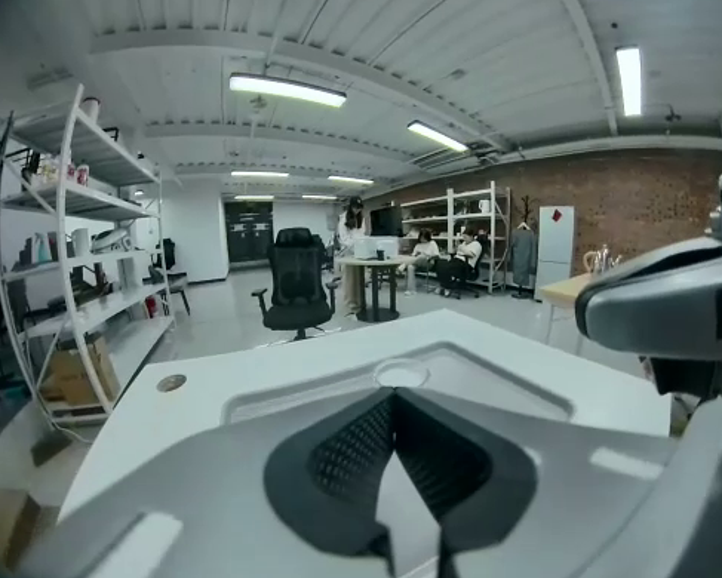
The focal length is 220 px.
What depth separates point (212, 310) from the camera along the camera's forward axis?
2.832 m

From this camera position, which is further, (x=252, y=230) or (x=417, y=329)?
(x=252, y=230)

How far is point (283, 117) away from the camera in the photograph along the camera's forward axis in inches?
96.02

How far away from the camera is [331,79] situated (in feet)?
5.101

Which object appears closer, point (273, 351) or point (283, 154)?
point (273, 351)

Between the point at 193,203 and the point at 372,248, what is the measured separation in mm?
4449

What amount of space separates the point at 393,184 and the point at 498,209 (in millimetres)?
2778

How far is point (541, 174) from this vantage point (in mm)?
2405

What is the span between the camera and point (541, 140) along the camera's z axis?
2251 mm

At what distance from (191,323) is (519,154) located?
4811 millimetres

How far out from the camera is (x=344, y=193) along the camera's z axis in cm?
529.7

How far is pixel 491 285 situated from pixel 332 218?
4197 mm

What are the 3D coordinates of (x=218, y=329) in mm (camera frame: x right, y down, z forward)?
(-1516, 432, 2219)

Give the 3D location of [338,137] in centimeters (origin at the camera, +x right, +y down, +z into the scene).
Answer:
(-40.8, -235.0, 308.6)

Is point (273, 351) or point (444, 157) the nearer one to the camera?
point (273, 351)

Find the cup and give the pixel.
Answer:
[401, 377]

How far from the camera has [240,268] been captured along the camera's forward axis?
534.4 cm

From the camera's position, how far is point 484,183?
3.258m
